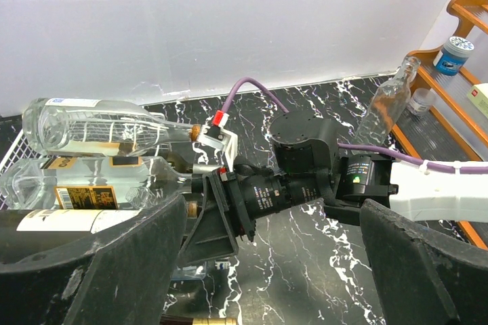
Input: How far to the left or right of where the gripper is pointing is the white label located at (56,101)? Round it.
Output: 32 cm to the left
Input: Distance from the jaw tips to the white label located at (56,101) along the approach axis? Round it.
Output: 26 cm
